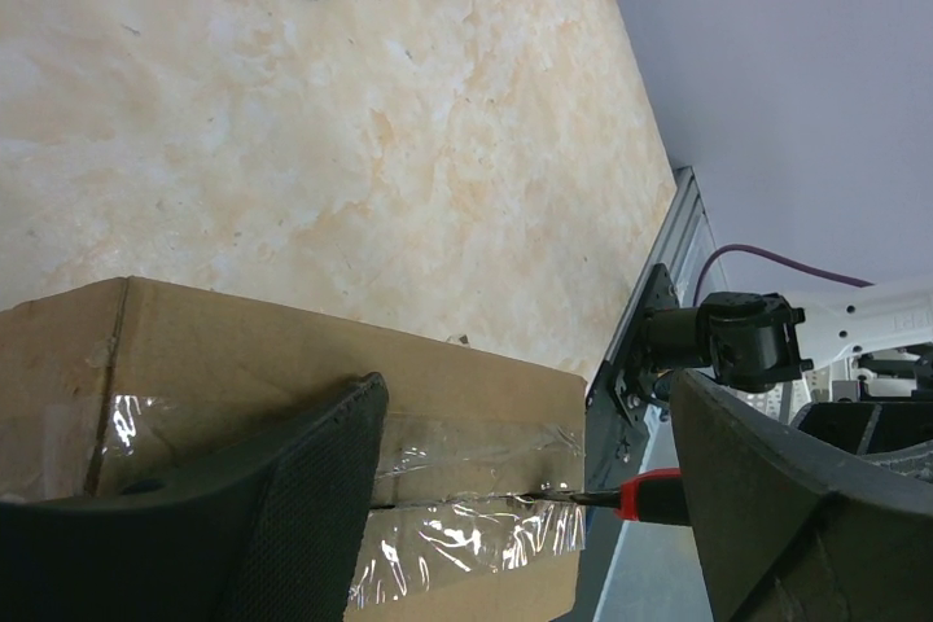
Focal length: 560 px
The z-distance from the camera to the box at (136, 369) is 4.0 in.
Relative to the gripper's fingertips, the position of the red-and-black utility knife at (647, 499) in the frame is lower.
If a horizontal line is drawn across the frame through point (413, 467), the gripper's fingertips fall above it.
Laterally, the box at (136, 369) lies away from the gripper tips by 2.8 in to the left.
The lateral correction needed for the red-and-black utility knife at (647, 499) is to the right.
